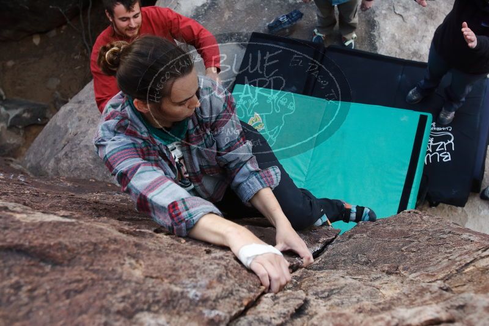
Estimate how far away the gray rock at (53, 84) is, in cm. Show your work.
Edges: (46, 83), (60, 83)
Real size ≈ 15.2 cm
Size in pixels = 60 - 46 = 14 px
Focal length ≈ 420 px
Distance from the camera = focal length * real size / size in pixels = 420 * 15.2 / 14 = 456.0 cm
